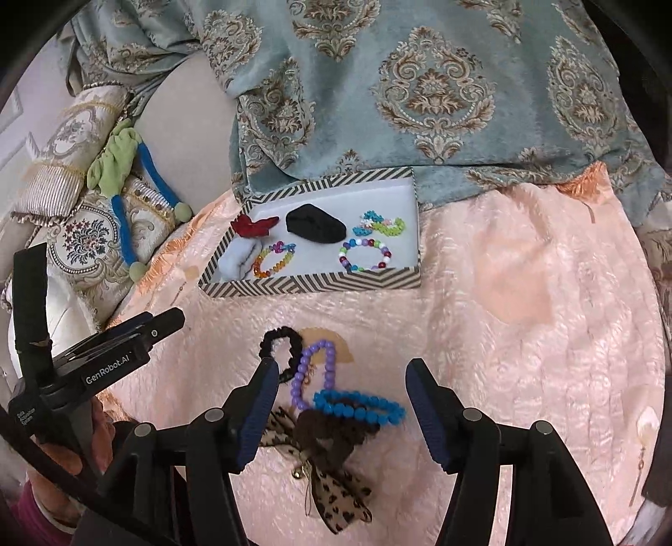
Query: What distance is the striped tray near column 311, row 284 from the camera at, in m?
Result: It's about 0.311 m away.
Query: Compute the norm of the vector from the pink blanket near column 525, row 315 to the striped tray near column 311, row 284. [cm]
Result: Close to 24.5 cm.
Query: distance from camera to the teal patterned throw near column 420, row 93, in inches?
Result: The teal patterned throw near column 420, row 93 sits about 12.6 in away.
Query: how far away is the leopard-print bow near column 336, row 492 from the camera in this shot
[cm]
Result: That's 14.9 cm.
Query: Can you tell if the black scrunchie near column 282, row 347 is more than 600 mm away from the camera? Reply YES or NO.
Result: NO
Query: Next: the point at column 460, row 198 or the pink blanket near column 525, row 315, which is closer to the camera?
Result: Looks like the pink blanket near column 525, row 315.
